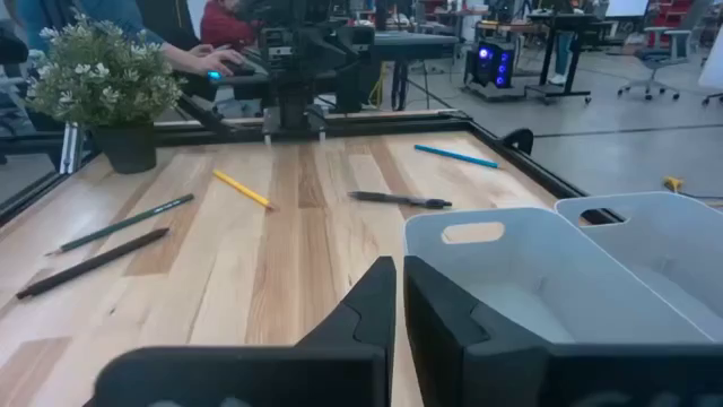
**If you had to nudge the black pen located at x=433, y=204 into the gripper's reach, which direction, left or right, in the camera frame would you nudge it?**
left

**Within the frame, could more equal-width items be lined up side by side to the left of the white plastic bin located at x=540, y=273 than to its right?**
yes

**In a right-to-left scan of the image, is the white plastic bin located at x=540, y=273 met after or before the midpoint?**
before

**To place a caption next to the black pen located at x=433, y=204 inside the gap between the black pen located at x=433, y=204 and the gripper, should it sit to the right or left of the black pen located at x=433, y=204?**
left

